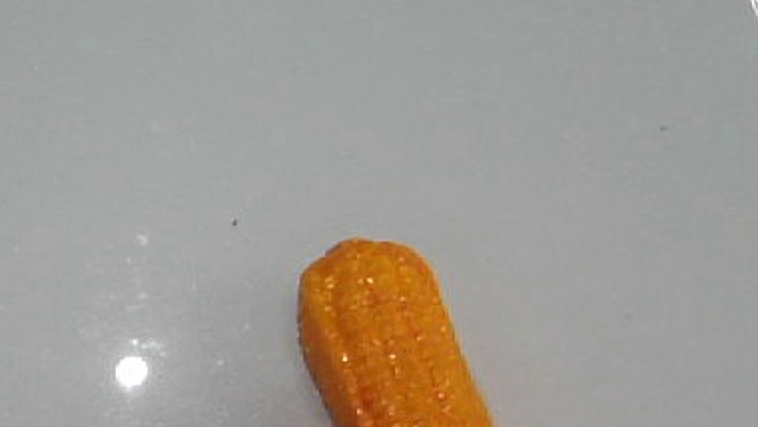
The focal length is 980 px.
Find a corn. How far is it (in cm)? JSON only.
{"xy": [378, 334], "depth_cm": 28.7}
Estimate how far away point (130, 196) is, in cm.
38.5
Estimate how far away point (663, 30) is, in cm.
39.8
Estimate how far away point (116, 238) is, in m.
0.374
